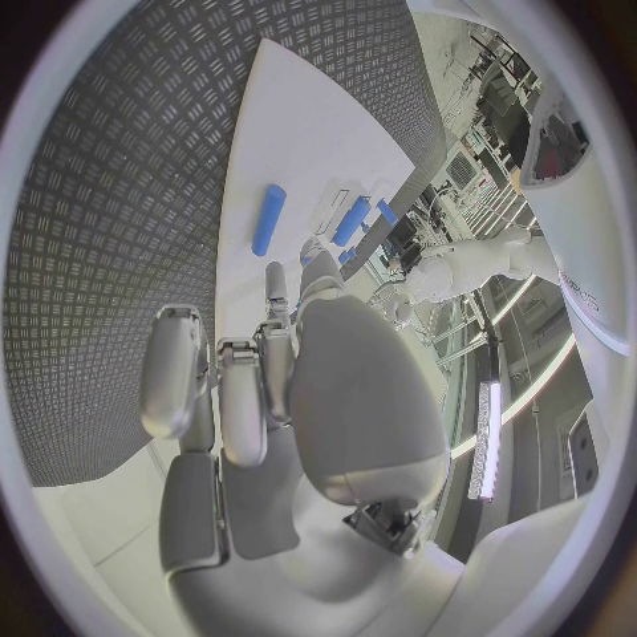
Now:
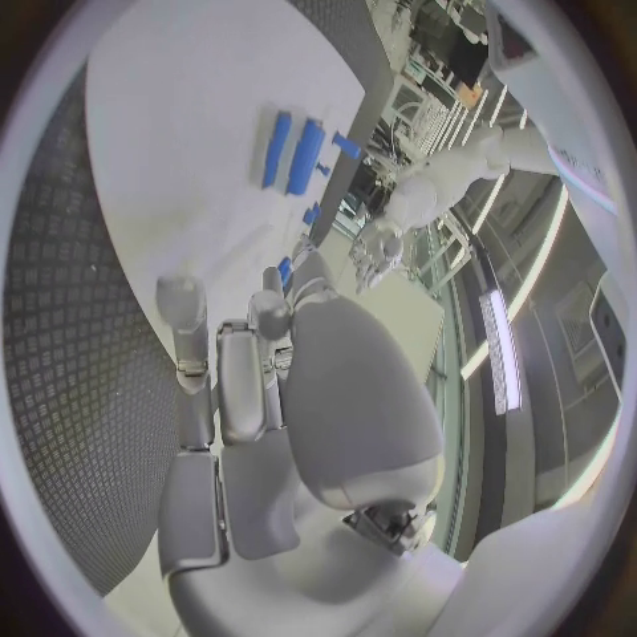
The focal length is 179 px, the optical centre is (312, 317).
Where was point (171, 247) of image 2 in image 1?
[248, 254]
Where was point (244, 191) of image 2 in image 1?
[302, 232]
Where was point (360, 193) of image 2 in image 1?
[397, 243]
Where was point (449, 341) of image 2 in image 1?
[447, 416]
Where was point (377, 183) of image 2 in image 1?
[414, 240]
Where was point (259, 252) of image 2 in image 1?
[298, 274]
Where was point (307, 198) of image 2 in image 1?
[345, 246]
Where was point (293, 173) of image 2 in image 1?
[340, 229]
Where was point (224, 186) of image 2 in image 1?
[291, 226]
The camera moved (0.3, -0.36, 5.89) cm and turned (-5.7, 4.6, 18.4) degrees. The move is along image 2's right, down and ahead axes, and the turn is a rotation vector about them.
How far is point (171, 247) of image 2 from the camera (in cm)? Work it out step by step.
In image 1: (248, 254)
Lens distortion: too large to triangulate
Estimated depth ≈ 9.3 cm
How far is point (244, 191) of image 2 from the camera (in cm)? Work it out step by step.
In image 1: (302, 232)
Lens distortion: too large to triangulate
Estimated depth ≈ 13.4 cm
